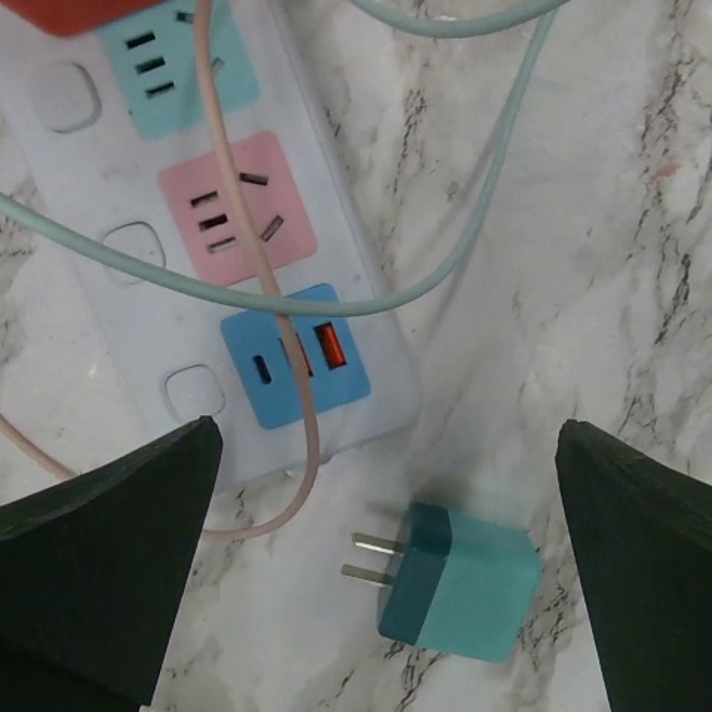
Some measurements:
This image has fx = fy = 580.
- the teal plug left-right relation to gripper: Right
